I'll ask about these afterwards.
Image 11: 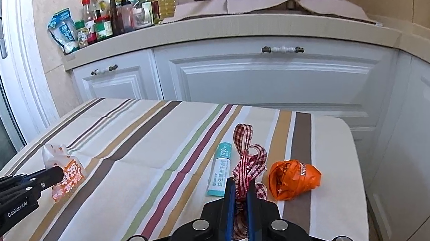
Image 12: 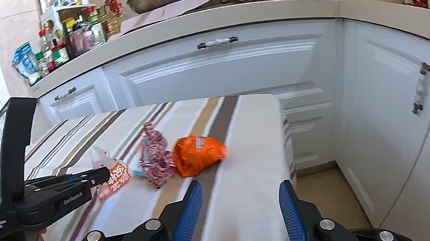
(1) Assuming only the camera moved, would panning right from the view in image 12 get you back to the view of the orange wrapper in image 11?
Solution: no
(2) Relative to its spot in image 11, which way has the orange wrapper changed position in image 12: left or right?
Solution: left
